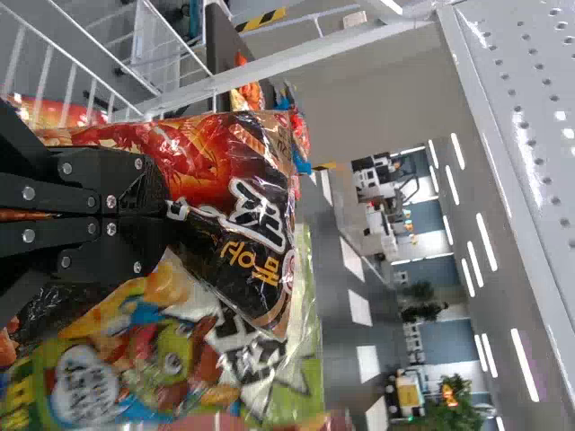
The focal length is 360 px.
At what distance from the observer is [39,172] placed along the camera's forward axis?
0.104 metres

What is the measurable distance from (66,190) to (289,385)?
8.25 inches

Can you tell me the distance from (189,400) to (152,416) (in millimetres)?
25

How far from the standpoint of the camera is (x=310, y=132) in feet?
7.077

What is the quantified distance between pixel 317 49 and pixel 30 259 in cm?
35.7

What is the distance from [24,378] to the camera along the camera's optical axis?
21.7 cm

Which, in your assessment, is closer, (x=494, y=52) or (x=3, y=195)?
(x=3, y=195)

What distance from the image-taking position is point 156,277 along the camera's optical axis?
0.857ft

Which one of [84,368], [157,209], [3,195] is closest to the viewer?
[3,195]

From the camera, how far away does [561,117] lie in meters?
0.274

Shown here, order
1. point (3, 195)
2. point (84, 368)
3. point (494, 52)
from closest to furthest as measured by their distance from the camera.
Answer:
1. point (3, 195)
2. point (84, 368)
3. point (494, 52)

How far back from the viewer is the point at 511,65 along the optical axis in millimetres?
306

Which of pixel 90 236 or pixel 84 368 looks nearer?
pixel 90 236

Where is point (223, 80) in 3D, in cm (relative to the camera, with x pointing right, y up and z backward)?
(-7.9, 15.5, -41.0)

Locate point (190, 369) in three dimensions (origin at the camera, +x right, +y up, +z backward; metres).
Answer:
(-0.068, -0.105, -0.235)

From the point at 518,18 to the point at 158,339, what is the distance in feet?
1.334

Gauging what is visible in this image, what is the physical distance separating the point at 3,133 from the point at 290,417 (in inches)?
9.40

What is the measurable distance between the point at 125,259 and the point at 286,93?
1634 mm

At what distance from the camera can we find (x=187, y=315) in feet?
0.825

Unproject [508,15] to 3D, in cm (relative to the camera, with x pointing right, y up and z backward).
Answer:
(20.1, 18.3, -32.4)

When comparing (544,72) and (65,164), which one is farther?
(544,72)

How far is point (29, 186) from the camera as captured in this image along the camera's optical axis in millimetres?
96

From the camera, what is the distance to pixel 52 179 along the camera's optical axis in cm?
10.8
